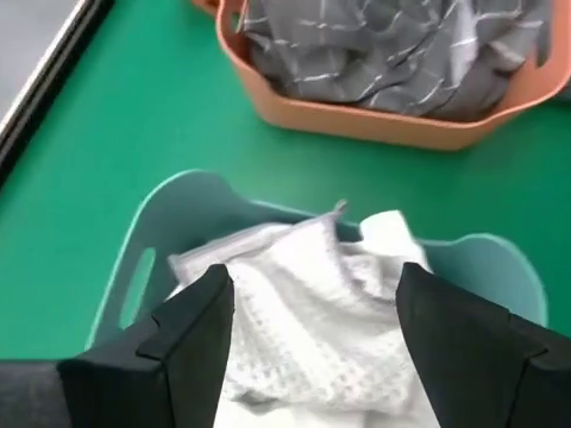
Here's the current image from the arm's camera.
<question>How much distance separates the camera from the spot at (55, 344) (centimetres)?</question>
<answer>Somewhere near 36.3 cm.</answer>
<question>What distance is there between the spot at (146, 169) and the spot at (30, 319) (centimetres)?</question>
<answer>18.7 cm or so.</answer>
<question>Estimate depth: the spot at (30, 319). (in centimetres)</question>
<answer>About 37.0 cm.</answer>
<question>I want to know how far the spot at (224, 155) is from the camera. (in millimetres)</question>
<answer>412 mm from the camera.</answer>
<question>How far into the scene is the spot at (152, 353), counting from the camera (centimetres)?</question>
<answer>5.9 cm.</answer>
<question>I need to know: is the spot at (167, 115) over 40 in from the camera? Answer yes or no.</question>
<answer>No</answer>
